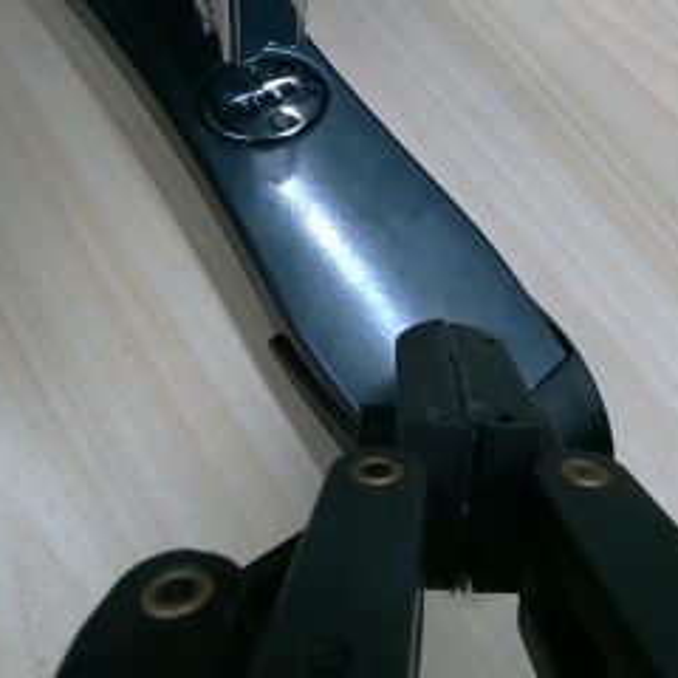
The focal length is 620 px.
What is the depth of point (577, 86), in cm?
17.1
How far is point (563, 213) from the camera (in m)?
0.155
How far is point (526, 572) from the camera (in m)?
0.075
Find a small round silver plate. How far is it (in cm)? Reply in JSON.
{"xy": [266, 91], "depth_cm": 13.4}
